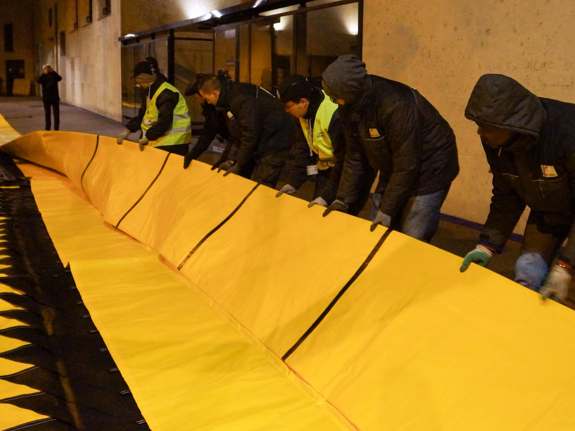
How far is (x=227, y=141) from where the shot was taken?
20.5ft

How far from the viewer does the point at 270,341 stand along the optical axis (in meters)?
3.29

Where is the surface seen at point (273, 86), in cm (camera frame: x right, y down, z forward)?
(-22, -213, 1027)

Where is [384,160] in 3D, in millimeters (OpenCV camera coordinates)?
(547, -311, 3526)

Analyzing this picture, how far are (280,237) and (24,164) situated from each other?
7.12 m

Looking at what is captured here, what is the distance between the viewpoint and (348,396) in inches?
104

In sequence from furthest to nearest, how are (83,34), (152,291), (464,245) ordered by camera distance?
(83,34), (464,245), (152,291)

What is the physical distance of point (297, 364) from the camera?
303 centimetres

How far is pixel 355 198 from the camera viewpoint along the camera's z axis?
390 cm

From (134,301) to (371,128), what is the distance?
186 centimetres

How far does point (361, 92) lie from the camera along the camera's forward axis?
3.20 meters

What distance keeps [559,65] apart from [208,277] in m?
3.72

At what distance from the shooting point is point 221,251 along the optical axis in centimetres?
429

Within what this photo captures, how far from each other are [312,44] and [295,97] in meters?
5.38

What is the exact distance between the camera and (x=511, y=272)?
4952 mm

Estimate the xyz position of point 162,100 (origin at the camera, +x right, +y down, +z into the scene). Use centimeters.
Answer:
(-128, -118, 641)

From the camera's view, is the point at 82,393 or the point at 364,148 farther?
the point at 364,148

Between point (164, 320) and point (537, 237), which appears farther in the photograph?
point (164, 320)

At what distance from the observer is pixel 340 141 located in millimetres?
4157

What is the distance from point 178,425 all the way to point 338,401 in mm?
678

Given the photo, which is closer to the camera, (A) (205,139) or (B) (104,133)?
(A) (205,139)

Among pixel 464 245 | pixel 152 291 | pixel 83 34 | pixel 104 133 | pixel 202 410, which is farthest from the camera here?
pixel 83 34

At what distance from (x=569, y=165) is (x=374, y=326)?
3.45 ft
